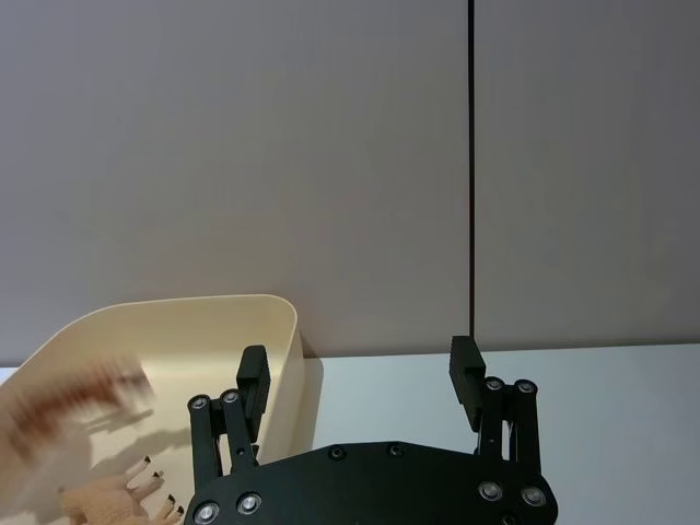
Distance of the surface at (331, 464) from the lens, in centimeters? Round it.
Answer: Depth: 11cm.
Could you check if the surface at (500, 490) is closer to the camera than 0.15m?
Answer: Yes
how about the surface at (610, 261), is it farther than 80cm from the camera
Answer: No
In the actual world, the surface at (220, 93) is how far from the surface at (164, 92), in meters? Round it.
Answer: Roughly 0.04m.
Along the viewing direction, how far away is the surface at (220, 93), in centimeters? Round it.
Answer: I'd say 33cm.
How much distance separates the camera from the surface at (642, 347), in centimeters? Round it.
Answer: About 41cm.
